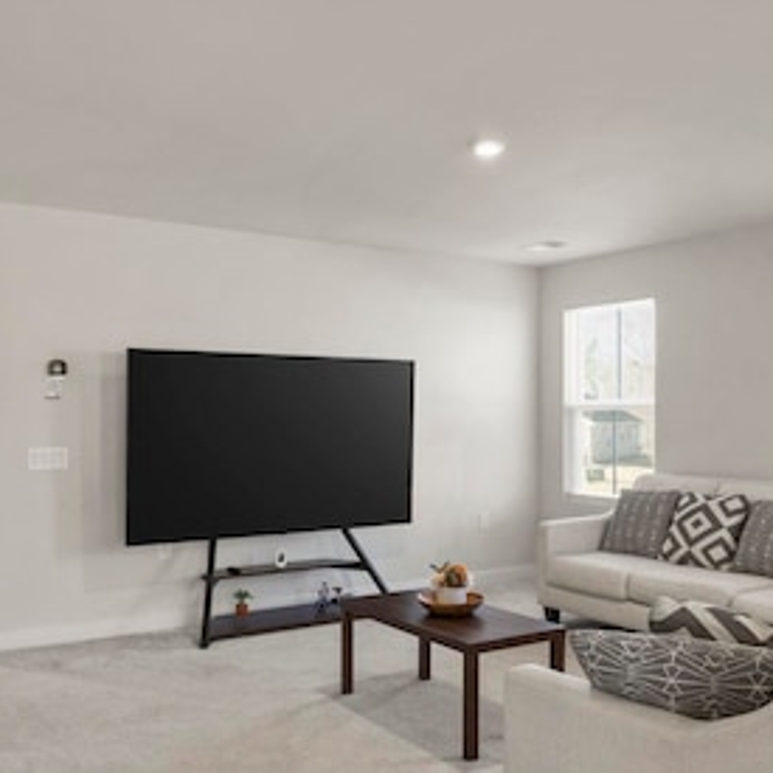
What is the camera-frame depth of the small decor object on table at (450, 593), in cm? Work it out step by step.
Opposite edges: (416, 597), (483, 597)
True span across the line of sight ≈ 29.5 cm
Span in the image = 483 − 416 = 67 px
Focal length ≈ 920 px
Depth = focal length × true span / span in the image = 920 × 29.5 / 67 = 405.1 cm
